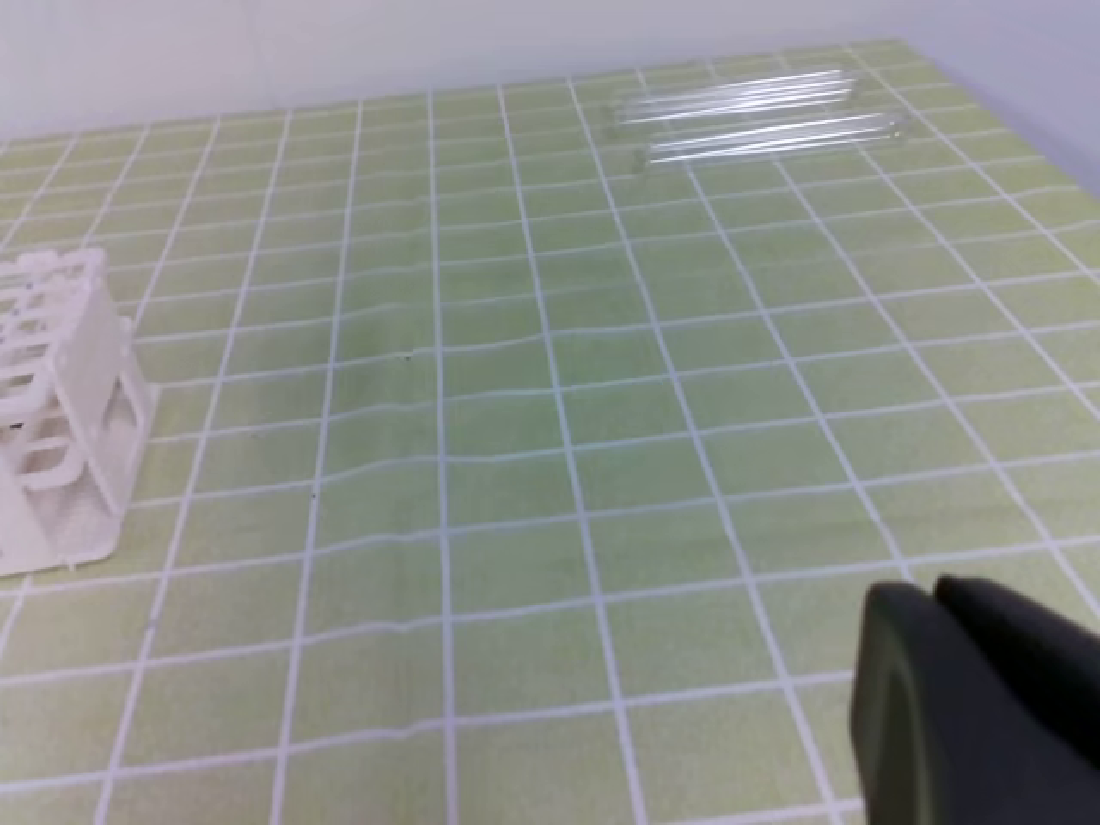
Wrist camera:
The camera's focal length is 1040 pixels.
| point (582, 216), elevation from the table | 0.0 cm |
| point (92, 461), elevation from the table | 3.8 cm |
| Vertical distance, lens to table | 23.7 cm |
